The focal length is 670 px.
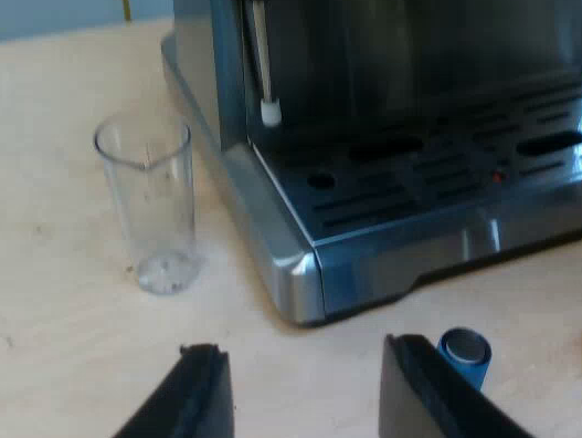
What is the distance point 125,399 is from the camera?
376mm

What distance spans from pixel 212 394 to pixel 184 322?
316 millimetres

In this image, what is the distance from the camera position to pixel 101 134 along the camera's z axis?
37.3 cm

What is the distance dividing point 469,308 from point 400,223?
0.252 feet

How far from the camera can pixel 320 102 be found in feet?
1.543

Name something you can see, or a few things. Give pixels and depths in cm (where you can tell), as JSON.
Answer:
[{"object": "measuring glass", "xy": [148, 206]}, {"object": "blue tamper", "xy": [466, 353], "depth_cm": 32.4}]

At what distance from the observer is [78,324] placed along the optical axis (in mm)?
416

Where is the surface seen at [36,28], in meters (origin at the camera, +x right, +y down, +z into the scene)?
(-0.445, -0.334, 1.195)

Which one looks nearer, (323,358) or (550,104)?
(323,358)

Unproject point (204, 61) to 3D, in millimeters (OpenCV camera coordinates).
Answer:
(-58, -105, 453)

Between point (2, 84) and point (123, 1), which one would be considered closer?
point (2, 84)

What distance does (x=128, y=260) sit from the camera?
1.499 ft

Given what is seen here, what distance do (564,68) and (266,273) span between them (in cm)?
30.5

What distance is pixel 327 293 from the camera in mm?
392

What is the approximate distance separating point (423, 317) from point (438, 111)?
16.2cm

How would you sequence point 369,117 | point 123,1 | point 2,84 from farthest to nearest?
point 123,1 > point 2,84 > point 369,117

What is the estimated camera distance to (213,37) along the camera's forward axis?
1.368 ft

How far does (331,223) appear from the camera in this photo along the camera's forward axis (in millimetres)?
404
